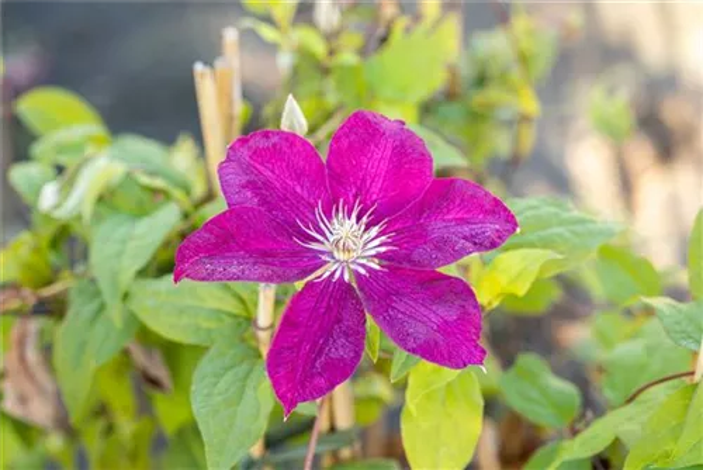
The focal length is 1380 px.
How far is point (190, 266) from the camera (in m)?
0.475
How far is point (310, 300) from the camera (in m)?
0.488
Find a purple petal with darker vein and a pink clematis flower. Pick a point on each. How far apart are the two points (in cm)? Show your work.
Purple petal with darker vein: pixel (243, 251), depth ≈ 48.3 cm
Pink clematis flower: pixel (349, 246), depth ≈ 50.2 cm
Gap across the image ≈ 3.7 cm
Depth gap = 50.2 - 48.3 = 1.9 cm
Distance = √(gap across the image² + depth gap²) = √(3.7² + 1.9²) = 4.2 cm
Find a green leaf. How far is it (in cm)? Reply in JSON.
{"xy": [86, 345], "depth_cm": 62.9}
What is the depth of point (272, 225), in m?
0.492
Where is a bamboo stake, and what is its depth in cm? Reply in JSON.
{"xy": [208, 120], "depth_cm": 62.3}
